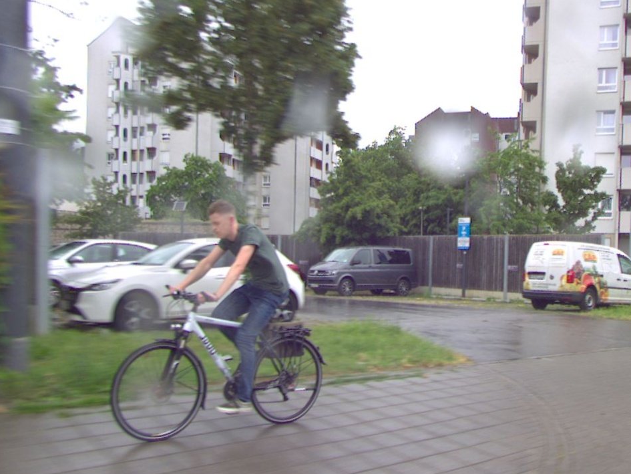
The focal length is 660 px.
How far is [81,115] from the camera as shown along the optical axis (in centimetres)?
1118

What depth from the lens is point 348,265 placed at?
25245 mm

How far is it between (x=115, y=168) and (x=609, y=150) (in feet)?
188

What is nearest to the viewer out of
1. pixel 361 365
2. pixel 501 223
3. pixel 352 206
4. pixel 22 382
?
pixel 22 382

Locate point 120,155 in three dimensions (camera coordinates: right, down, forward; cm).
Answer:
(-2269, -912, 8070)

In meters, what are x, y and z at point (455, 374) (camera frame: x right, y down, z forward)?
(1.66, 1.55, 7.62)

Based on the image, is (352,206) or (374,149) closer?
(352,206)

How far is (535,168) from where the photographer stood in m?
42.2

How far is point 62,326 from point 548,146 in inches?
1507

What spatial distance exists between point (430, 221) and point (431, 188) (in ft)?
8.19

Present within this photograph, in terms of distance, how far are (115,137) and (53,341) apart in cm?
7536

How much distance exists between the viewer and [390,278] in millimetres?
26471

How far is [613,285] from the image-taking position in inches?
686

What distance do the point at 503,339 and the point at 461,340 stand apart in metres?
0.71

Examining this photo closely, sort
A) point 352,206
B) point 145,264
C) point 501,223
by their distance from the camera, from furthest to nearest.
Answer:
point 501,223 → point 352,206 → point 145,264

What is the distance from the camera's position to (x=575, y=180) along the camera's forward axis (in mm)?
26189

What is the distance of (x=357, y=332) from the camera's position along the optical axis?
10.3m

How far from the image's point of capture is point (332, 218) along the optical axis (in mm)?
30222

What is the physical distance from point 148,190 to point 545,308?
60.2 metres

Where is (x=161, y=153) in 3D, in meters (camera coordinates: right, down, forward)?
(-17.74, -9.26, 79.53)

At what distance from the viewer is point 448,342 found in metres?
9.67

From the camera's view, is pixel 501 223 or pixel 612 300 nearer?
pixel 612 300
